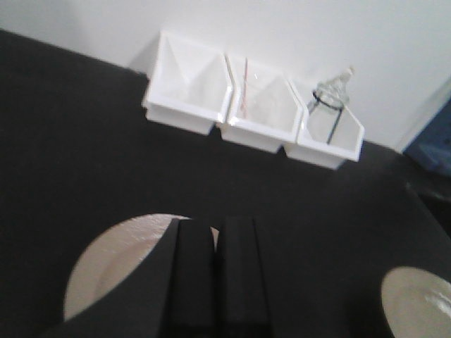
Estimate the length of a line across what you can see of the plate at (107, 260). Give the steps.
Physical span: about 14.5 cm
Edges: (64, 302), (156, 214)
Span in the image = sqrt((156 - 64)^2 + (302 - 214)^2) = 127 px
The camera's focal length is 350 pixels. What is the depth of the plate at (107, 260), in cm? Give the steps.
Depth = focal length * physical span / span in the image = 350 * 14.5 / 127 = 40.0 cm
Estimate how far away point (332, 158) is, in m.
0.785
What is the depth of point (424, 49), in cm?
88.0
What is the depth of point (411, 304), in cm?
49.8
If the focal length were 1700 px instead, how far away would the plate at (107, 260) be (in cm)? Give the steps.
Depth = focal length * physical span / span in the image = 1700 * 14.5 / 127 = 194.1 cm
